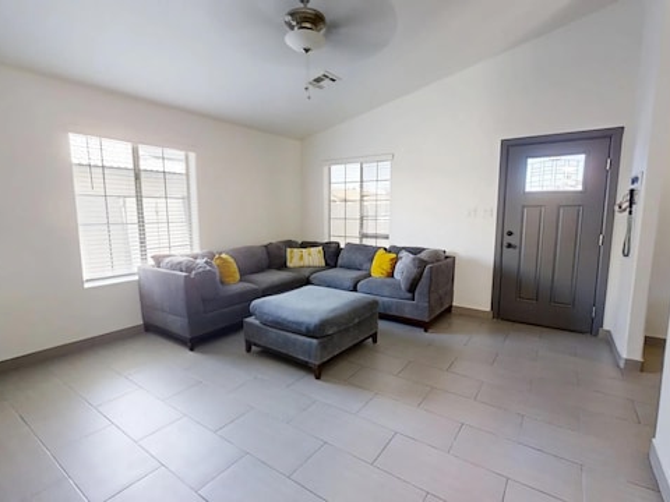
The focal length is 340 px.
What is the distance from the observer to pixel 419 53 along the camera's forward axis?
3375 millimetres

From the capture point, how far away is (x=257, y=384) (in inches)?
105

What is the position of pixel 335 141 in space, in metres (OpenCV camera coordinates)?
(0.03, -1.70, 5.27)

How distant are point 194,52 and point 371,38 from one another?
148cm

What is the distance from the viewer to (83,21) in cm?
240

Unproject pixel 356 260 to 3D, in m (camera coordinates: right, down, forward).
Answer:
(0.32, 0.13, 4.87)

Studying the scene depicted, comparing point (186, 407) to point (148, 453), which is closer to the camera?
point (148, 453)

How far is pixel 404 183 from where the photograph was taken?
181 inches

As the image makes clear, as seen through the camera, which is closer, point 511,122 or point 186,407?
point 186,407

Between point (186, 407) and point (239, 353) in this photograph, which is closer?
point (186, 407)

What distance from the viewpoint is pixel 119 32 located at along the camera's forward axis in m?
2.54

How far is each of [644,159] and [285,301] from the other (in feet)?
10.4

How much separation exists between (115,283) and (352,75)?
3307 millimetres

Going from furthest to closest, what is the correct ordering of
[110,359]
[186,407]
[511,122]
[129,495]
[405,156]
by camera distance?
1. [405,156]
2. [511,122]
3. [110,359]
4. [186,407]
5. [129,495]

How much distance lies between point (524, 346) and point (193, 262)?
11.2ft

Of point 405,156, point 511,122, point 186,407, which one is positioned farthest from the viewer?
point 405,156

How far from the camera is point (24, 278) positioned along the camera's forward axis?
118 inches

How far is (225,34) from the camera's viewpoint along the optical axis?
2668mm

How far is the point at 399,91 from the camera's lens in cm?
428

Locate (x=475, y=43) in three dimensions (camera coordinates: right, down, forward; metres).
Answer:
(1.42, -2.09, 3.36)

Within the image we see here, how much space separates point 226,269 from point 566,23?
443cm

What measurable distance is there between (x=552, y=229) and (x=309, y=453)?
3.40 metres

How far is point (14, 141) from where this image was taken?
9.39 ft
